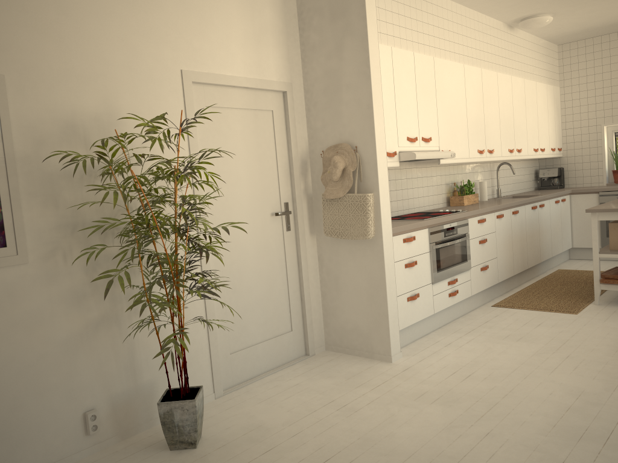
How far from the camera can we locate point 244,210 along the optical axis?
3595 mm

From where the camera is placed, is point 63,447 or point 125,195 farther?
point 63,447

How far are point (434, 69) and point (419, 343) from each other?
243cm

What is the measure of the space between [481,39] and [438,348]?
132 inches

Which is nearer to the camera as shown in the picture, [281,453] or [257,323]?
[281,453]

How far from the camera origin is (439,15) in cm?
488

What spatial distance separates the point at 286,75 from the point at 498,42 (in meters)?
3.14

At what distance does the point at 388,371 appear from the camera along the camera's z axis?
3.59 metres

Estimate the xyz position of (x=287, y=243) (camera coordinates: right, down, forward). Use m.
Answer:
(-0.16, 0.11, 3.89)

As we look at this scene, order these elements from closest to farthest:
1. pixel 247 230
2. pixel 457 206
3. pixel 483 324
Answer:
pixel 247 230 → pixel 483 324 → pixel 457 206

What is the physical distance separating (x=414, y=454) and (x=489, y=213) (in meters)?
3.15

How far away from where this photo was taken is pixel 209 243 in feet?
8.96

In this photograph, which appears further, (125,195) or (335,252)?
(335,252)

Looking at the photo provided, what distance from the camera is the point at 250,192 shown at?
3636 mm

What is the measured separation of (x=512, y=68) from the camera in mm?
6170

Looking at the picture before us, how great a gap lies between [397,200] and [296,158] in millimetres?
1381

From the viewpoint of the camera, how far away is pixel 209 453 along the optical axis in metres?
2.67

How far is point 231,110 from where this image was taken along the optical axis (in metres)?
3.52

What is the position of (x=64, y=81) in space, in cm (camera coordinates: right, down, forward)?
(-122, -73, 267)

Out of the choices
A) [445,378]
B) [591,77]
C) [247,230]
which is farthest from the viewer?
[591,77]

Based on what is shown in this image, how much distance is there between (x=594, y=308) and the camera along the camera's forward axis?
468cm

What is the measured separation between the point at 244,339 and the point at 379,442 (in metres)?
1.28

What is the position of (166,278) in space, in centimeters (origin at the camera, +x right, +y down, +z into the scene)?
(-63, 23, 238)
